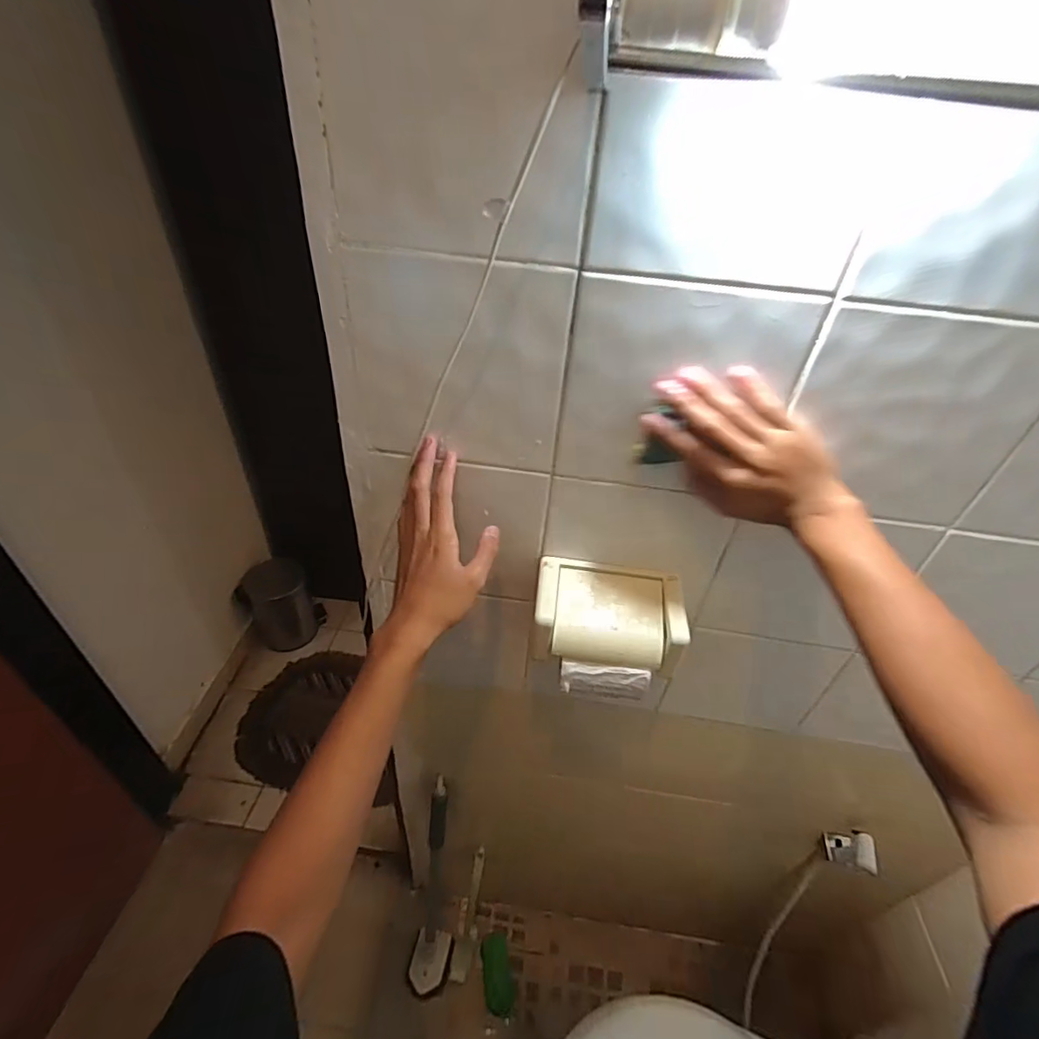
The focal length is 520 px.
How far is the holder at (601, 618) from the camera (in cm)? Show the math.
Edges: (532, 630), (690, 630)
Physical span ≈ 17.7 cm
Apparent span = 690 - 532 = 158 px
Depth = focal length · physical span / apparent span = 520 · 17.7 / 158 = 58.3 cm
